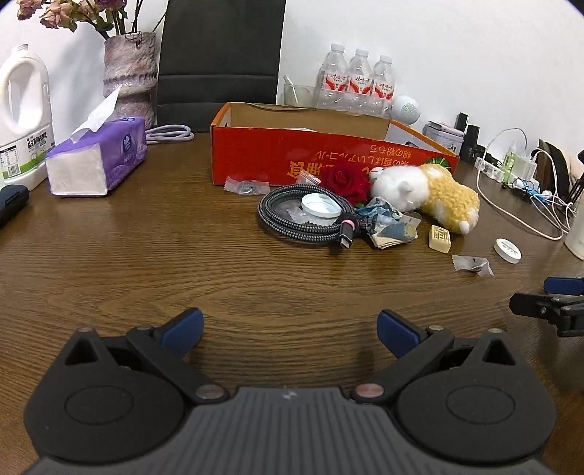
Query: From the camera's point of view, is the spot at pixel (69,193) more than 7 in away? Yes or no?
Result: yes
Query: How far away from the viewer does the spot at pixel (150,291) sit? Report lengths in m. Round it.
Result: 0.17 m
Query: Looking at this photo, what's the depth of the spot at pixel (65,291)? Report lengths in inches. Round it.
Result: 6 in
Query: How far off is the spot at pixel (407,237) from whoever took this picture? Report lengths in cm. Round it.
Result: 23 cm
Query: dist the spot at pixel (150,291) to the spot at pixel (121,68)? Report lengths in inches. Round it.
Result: 21 in
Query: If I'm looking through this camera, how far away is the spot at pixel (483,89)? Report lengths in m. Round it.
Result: 0.60 m
